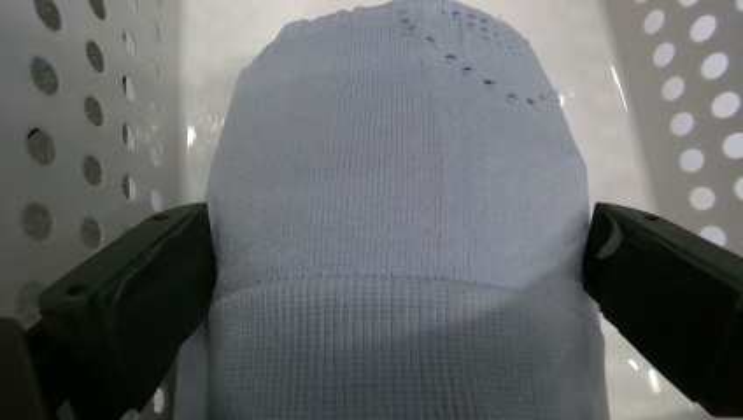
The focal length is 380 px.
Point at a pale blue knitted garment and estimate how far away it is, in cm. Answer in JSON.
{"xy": [403, 310], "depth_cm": 6.3}
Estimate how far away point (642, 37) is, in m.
0.158
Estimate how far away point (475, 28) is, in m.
0.092
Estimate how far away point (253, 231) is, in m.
0.077
